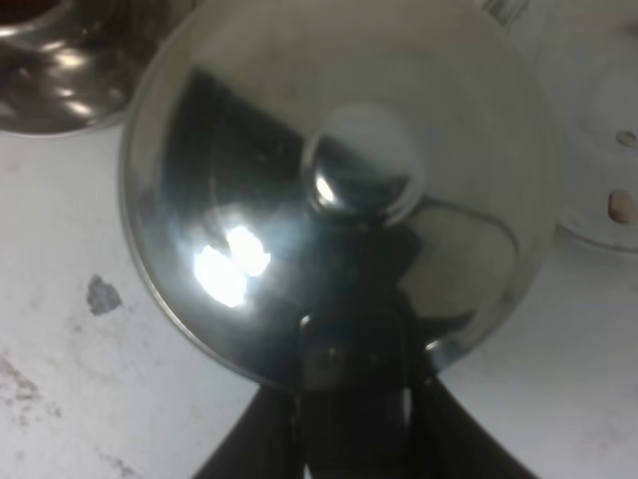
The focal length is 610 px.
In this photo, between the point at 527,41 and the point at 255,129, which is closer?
the point at 255,129

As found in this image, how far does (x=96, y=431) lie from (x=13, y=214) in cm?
7.3

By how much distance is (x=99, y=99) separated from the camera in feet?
0.624

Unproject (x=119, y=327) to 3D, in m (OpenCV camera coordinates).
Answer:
(-0.064, 0.027, 0.193)

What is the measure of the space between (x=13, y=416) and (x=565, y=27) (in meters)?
0.211

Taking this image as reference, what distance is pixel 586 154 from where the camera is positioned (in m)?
0.190

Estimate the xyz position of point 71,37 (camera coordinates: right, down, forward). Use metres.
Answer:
(-0.072, -0.058, 0.175)

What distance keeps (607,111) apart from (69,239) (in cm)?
17.3

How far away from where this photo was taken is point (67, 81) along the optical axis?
0.187 meters

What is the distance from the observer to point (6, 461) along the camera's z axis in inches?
7.59

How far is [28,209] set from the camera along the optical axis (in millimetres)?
194

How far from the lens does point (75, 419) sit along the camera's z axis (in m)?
0.193

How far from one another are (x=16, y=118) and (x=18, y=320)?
0.063 meters

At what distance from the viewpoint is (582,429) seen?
192 millimetres

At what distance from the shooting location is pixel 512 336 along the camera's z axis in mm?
192

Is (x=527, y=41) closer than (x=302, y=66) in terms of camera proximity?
No

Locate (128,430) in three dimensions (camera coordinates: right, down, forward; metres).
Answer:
(-0.061, 0.060, 0.192)

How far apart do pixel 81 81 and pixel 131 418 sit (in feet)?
0.347

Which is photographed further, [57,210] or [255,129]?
[57,210]

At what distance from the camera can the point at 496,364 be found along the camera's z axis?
0.630ft

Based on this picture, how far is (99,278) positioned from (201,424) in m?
0.056
